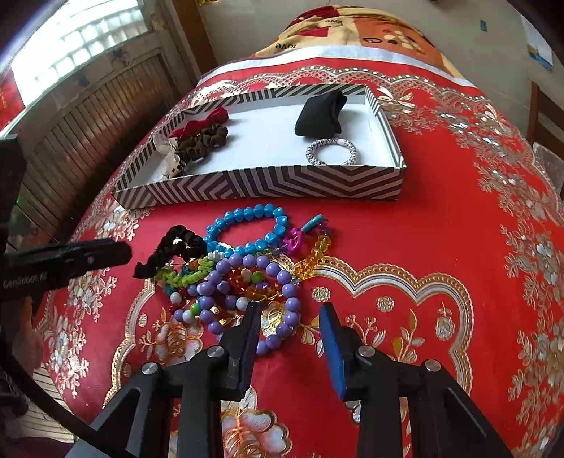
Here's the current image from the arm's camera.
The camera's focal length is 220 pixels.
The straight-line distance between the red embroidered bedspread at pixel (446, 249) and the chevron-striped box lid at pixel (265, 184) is 15.9 cm.
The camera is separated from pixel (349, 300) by 13.7 cm.
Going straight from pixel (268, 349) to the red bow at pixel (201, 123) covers 31.7 cm.
